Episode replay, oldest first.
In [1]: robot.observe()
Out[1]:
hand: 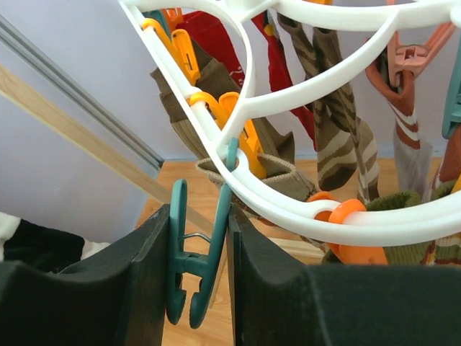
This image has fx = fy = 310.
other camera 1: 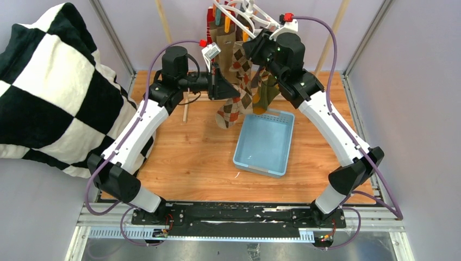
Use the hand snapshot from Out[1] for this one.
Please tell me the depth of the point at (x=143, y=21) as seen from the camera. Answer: 15.5 centimeters
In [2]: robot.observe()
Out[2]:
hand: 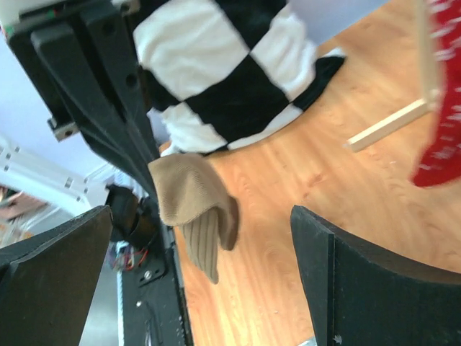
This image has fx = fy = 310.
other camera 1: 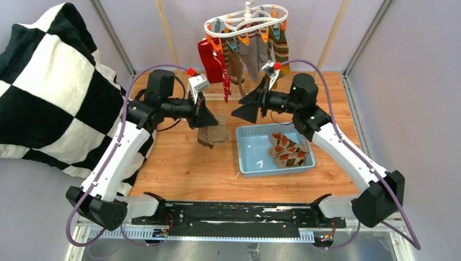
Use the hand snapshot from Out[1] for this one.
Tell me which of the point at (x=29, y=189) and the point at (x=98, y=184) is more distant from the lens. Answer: the point at (x=98, y=184)
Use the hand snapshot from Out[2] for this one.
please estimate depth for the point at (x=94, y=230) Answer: 12.4 centimeters
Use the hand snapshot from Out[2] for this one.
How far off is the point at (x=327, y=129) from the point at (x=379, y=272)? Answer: 53.9 centimeters
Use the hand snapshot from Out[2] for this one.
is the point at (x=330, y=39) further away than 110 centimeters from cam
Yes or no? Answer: no
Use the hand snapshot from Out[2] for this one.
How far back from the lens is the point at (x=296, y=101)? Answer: 61.5 centimeters
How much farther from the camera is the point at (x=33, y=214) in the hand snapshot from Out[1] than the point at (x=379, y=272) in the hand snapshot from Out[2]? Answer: 58.4 centimeters
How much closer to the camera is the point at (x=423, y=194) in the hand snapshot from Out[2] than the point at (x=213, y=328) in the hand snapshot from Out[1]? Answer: 13.2 centimeters
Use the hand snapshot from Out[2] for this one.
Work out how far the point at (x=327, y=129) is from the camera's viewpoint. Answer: 58.2 centimeters
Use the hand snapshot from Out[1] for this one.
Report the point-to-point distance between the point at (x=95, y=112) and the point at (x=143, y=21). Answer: 69.2 centimeters
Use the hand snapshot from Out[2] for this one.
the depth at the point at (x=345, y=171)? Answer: 51.8 centimeters
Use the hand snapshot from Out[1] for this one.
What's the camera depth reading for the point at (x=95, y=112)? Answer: 77.2 centimeters
